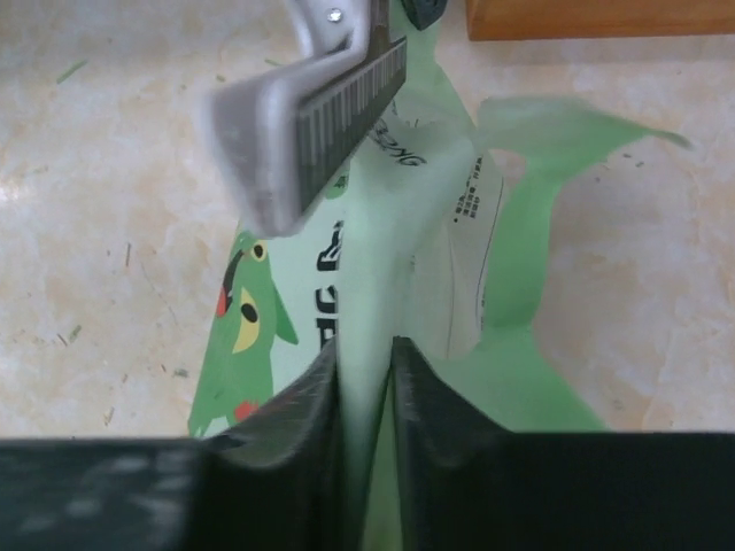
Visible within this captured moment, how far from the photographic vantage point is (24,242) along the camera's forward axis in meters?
0.345

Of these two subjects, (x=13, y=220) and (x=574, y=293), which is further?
(x=13, y=220)

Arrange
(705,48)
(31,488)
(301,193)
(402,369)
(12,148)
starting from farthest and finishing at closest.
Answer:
(12,148) → (705,48) → (402,369) → (301,193) → (31,488)

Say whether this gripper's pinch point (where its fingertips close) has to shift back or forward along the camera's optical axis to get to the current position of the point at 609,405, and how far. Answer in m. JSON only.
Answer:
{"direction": "forward", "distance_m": 0.151}

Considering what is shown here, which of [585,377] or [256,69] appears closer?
[585,377]

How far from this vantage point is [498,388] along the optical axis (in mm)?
300

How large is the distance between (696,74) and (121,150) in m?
0.405

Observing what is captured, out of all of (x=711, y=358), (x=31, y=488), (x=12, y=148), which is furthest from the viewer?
(x=12, y=148)

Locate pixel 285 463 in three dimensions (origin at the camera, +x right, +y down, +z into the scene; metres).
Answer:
(-0.010, 0.024, 0.063)

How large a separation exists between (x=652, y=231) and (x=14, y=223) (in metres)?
0.431

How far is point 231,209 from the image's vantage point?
0.340 meters

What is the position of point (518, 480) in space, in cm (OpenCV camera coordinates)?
(1.3, 1.7, 4.0)

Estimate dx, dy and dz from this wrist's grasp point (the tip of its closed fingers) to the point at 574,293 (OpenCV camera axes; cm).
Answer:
(13.1, -1.0, 16.4)

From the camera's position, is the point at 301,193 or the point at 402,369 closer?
the point at 301,193

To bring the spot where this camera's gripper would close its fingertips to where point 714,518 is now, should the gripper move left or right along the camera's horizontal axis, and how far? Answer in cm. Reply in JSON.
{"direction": "right", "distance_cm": 2.0}

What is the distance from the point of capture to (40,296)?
1.108 ft

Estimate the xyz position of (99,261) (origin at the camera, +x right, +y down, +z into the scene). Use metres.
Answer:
(-0.180, -0.010, 0.339)

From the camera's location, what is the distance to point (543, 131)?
332mm

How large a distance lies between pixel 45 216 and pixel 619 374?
39.5cm

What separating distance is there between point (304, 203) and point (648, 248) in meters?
0.295

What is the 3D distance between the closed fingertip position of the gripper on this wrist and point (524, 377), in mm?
186

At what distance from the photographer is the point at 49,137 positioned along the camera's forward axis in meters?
0.358

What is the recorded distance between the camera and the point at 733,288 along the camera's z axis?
307mm

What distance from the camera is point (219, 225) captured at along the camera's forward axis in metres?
0.338

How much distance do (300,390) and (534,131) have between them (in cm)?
29.0

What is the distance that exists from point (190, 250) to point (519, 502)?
325 millimetres

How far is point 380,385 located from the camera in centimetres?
11.4
